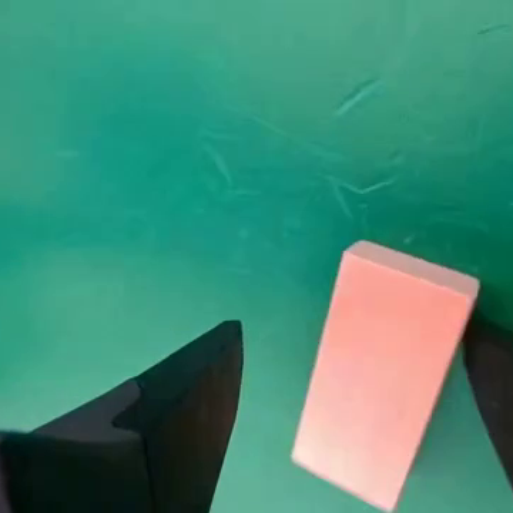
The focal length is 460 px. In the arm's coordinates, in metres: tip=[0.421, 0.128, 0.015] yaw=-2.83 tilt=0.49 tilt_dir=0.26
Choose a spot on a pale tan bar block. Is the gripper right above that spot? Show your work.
Pale tan bar block: at (385, 372)
Going straight down, the gripper lands at: (359, 330)
Offset right in the image ≈ 0.007 m
Offset up in the image ≈ -0.010 m
Image right, in the arm's axes = (cos(yaw), sin(yaw)) = (cos(-2.83), sin(-2.83)) = (-0.952, -0.307)
Image up, in the arm's axes = (-sin(yaw), cos(yaw)) = (0.307, -0.952)
Move = offset right × image right + offset up × image up = 0.007 × (-0.952, -0.307) + (-0.010) × (0.307, -0.952) = (-0.010, 0.007) m
New position = tip + move = (0.421, 0.128) + (-0.010, 0.007) = (0.411, 0.135) m
Distance to move = √((-0.010)² + 0.007²) = 0.012 m
Lined up (within 0.02 m)? 0.012 < 0.02, so yes
